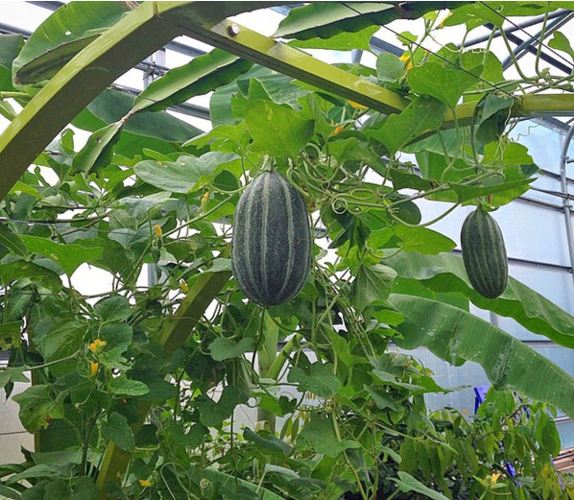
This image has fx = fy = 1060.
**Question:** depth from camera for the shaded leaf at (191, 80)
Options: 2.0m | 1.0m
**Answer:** 2.0m

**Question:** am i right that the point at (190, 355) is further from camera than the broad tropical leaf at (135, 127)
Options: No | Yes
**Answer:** No

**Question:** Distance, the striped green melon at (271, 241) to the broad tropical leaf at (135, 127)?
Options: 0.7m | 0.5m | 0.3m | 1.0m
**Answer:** 1.0m

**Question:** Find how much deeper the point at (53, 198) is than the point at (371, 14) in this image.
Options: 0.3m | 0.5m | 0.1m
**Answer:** 0.5m

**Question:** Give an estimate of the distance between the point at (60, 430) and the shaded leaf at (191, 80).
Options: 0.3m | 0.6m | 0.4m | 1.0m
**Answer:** 1.0m

